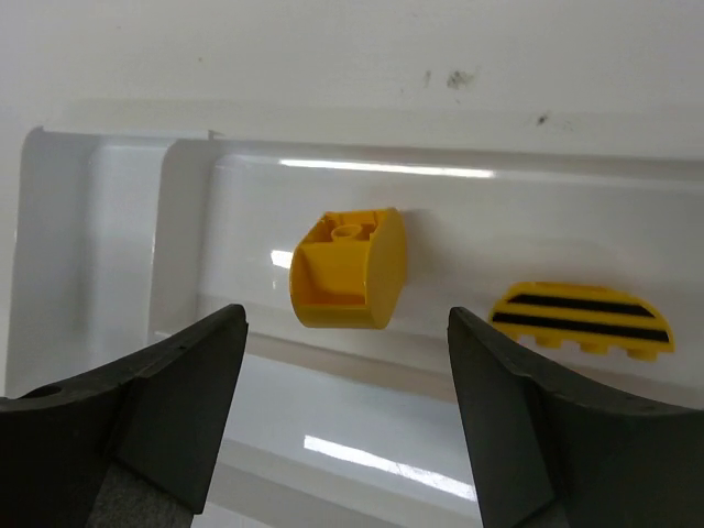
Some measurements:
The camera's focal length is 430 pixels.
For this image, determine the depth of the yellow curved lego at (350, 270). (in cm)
16.5

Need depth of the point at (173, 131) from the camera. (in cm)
20.8

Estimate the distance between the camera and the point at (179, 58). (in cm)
25.6

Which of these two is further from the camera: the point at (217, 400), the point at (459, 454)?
point at (459, 454)

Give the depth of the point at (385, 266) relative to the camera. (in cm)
17.9

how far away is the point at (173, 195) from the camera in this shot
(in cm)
22.4

